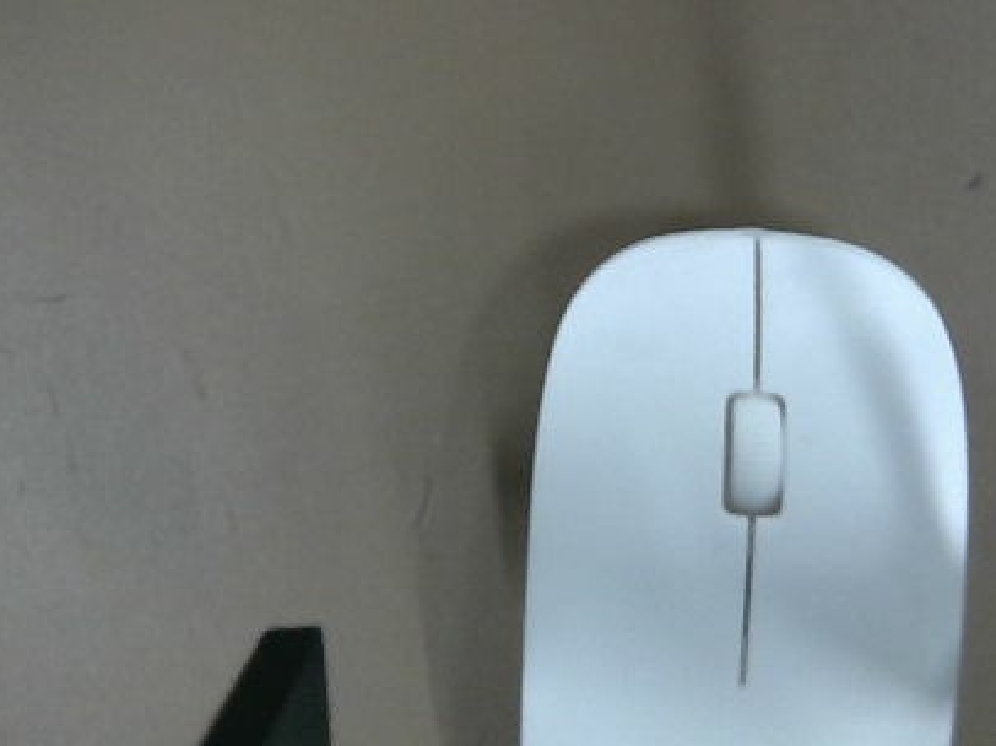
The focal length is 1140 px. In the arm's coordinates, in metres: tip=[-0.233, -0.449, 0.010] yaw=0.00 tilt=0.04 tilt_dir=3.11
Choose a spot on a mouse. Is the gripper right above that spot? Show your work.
Mouse: at (749, 558)
Going straight down, the gripper lands at: (665, 646)
Error right in the image ≈ 0.011 m
Error up in the image ≈ 0.016 m
Image right, in the arm's axes = (cos(yaw), sin(yaw)) = (cos(0.00), sin(0.00)) = (1.000, 0.000)
Image up, in the arm's axes = (-sin(yaw), cos(yaw)) = (0.000, 1.000)
Move = error right × image right + error up × image up = 0.011 × (1.000, 0.000) + 0.016 × (0.000, 1.000) = (0.011, 0.016) m
Target = tip + move = (-0.233, -0.449) + (0.011, 0.016) = (-0.222, -0.433) m
Distance to move = √(0.011² + 0.016²) = 0.019 m
Lined up (within 0.02 m)? 0.019 < 0.02, so yes
